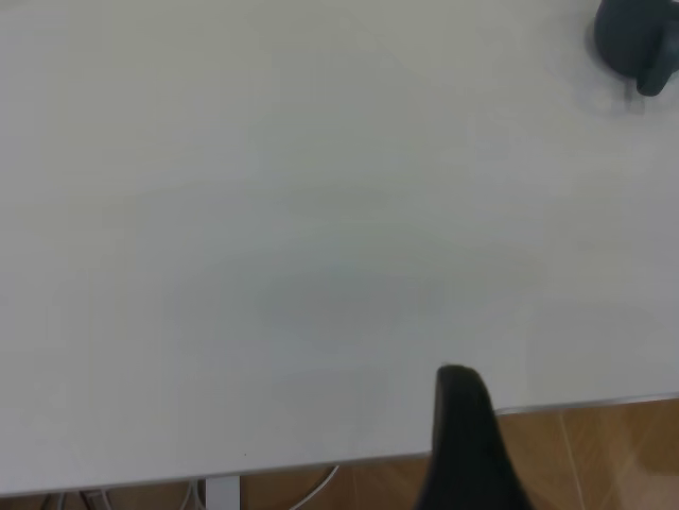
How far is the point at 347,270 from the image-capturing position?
511 millimetres

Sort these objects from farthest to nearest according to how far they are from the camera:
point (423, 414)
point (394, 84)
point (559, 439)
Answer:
point (559, 439) > point (394, 84) > point (423, 414)

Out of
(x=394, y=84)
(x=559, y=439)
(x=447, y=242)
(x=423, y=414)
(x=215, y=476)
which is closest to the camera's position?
(x=423, y=414)

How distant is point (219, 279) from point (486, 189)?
0.23 metres

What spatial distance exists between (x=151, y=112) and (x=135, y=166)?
57 millimetres

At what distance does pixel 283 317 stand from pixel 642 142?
33.7 cm

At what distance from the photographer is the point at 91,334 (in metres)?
0.49

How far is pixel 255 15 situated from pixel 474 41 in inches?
8.22

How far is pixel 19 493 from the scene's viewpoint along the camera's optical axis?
451mm

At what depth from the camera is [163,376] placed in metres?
0.48

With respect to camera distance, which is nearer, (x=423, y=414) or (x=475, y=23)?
(x=423, y=414)

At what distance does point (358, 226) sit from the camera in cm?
52.7

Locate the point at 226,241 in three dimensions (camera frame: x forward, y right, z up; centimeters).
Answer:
(52.3, -9.7, 1.7)

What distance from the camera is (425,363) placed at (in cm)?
47.7

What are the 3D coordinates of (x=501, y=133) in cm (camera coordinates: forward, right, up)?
(56.3, 13.3, 11.2)

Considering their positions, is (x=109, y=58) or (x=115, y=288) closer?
(x=115, y=288)

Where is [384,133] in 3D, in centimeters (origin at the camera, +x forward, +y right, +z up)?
(56.5, 3.3, 11.2)

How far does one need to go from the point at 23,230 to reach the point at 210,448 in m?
0.24

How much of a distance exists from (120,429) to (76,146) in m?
0.25

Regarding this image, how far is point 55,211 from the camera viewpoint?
0.54 m

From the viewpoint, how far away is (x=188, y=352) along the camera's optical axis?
1.591 ft

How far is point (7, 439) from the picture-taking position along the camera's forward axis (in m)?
0.46

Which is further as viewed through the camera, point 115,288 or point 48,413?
point 115,288
